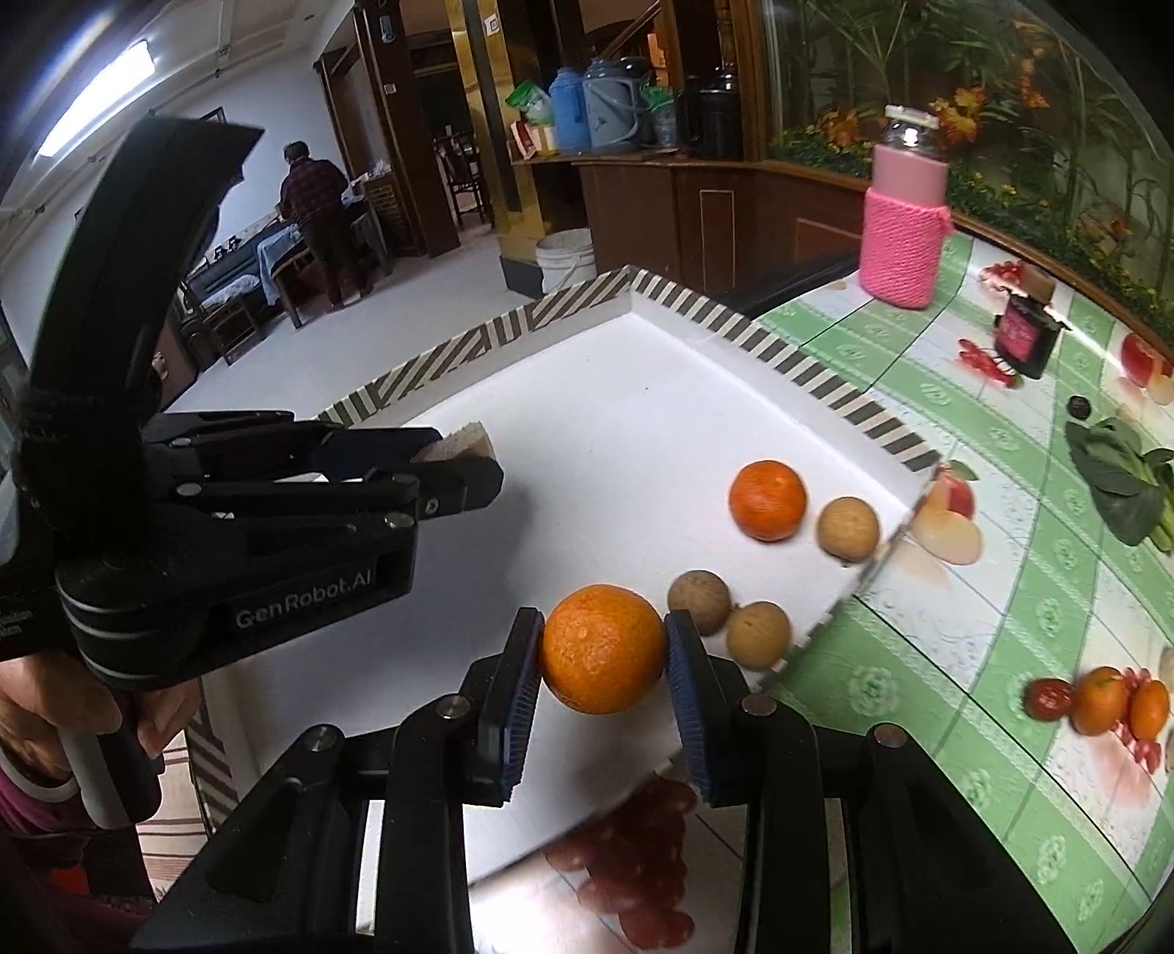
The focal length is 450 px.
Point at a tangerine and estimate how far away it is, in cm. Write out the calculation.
Pixel: (767, 500)
Opposite edges: (768, 459), (768, 543)
Span in the image = 543 − 459 = 84 px
Physical span ≈ 3.4 cm
Depth = focal length × physical span / span in the image = 450 × 3.4 / 84 = 18.2 cm
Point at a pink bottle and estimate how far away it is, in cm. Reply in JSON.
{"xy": [905, 243], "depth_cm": 26.6}
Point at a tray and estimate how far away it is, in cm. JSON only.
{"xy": [764, 342], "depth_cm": 21.8}
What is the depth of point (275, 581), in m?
0.065
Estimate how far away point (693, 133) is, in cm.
99.8
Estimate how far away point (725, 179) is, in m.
1.037
